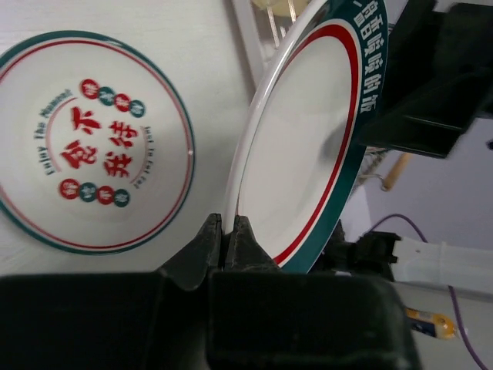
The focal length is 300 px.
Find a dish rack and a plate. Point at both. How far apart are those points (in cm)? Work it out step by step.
Dish rack: at (266, 21), depth ≈ 46.9 cm
Plate: at (98, 159), depth ≈ 28.7 cm
Gap in the image plane ≈ 29.2 cm
Depth gap = 46.9 − 28.7 = 18.2 cm
Distance = √(gap in the image plane² + depth gap²) = √(29.2² + 18.2²) = 34.4 cm
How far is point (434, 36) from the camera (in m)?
0.234
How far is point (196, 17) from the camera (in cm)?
38.6
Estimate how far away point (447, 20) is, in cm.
22.4
